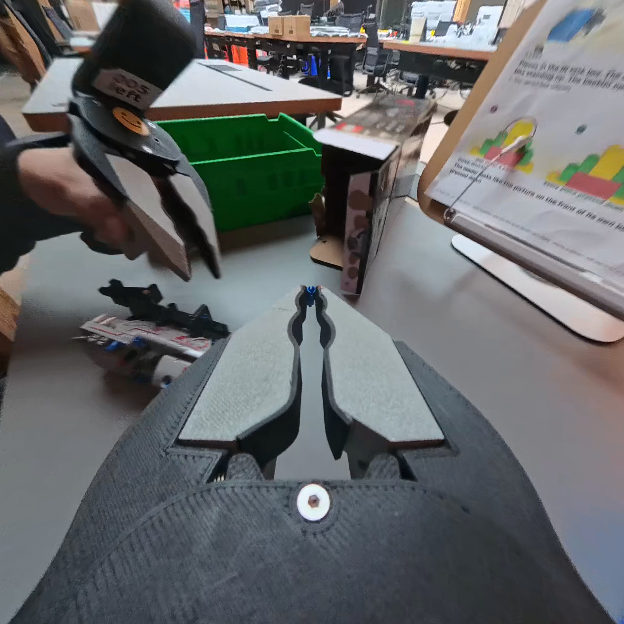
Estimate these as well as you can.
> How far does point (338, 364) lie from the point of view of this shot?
86 mm.
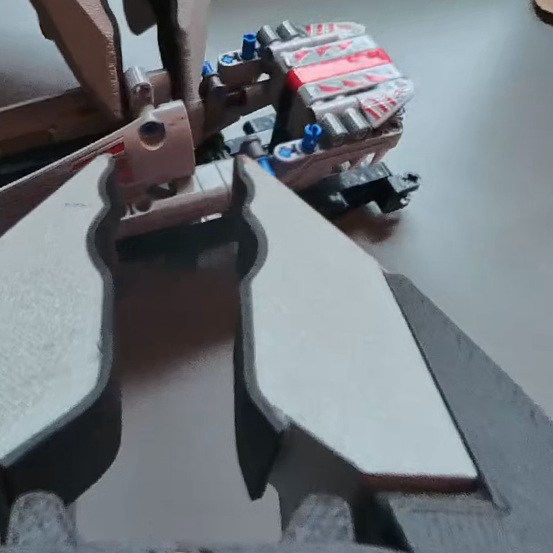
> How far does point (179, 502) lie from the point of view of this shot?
190 mm.
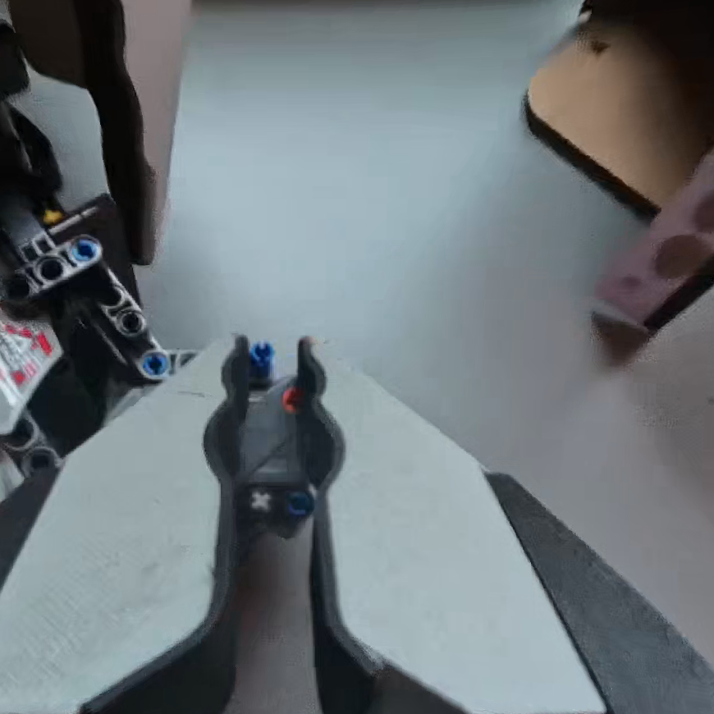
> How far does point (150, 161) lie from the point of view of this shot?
148 mm.
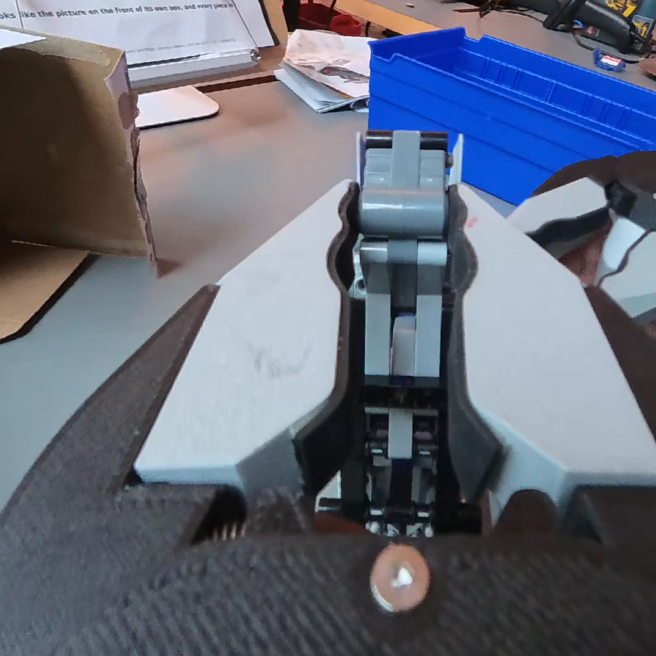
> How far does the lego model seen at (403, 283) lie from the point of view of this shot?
139 mm.
